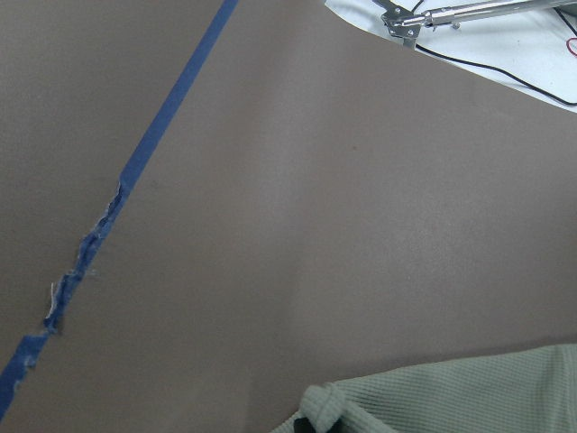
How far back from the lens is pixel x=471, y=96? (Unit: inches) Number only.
12.9

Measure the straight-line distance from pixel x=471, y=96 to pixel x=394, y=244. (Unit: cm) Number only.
15.6

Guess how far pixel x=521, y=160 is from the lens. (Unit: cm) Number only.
30.9

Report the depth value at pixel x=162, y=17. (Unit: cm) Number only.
29.8

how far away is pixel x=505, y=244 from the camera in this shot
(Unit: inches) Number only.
10.7

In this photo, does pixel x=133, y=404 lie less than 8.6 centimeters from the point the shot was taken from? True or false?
False

